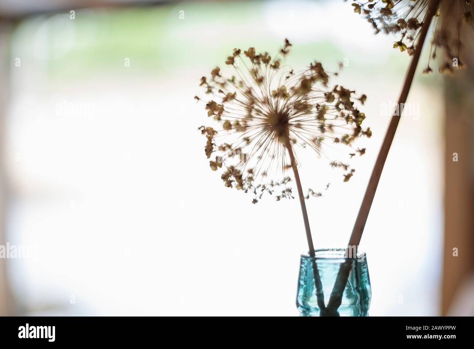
1. What's the distance from my viewpoint to the glass vase rim seen at 335,256? In cm, please.
35.2cm
2. closer one? the turquoise glass vase seen at 333,284 / the spot at 465,3
the turquoise glass vase seen at 333,284
3. Estimate the camera's range to the dried allium seed head seen at 274,119. In cm, please.
36.1cm
4. Range to the spot at 300,122? In cm, please.
36.8cm
5. What depth would a depth sensor at the camera report for the spot at 270,110? In cm, please.
36.2cm
6. Now find how far the glass vase rim seen at 335,256 is from the turquoise glass vase seen at 333,284. In cm, please.
2.2cm
